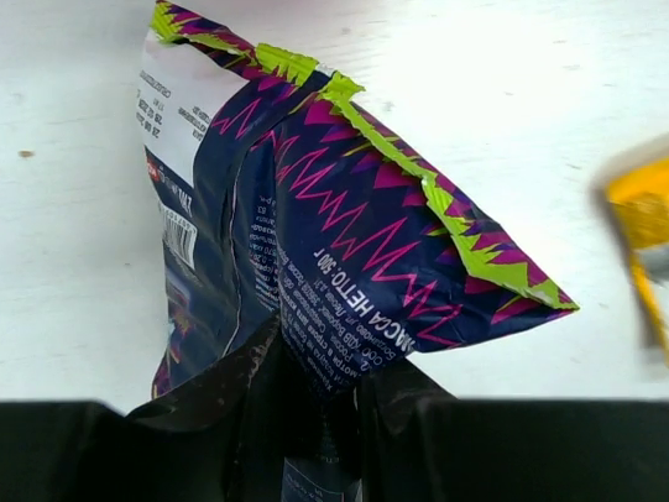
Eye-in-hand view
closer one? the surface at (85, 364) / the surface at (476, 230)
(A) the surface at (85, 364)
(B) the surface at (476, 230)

(B) the surface at (476, 230)

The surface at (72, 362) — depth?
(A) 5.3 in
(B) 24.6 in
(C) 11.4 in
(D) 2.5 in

(C) 11.4 in

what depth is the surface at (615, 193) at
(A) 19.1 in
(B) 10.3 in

(B) 10.3 in

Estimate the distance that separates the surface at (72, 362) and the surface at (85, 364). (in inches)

0.3 in

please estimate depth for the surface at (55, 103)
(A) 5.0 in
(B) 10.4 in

(B) 10.4 in

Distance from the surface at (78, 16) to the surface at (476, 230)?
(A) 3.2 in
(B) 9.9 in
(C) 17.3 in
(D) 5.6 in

(B) 9.9 in

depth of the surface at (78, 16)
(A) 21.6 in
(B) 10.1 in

(B) 10.1 in

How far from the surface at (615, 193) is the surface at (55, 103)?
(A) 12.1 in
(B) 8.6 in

(A) 12.1 in

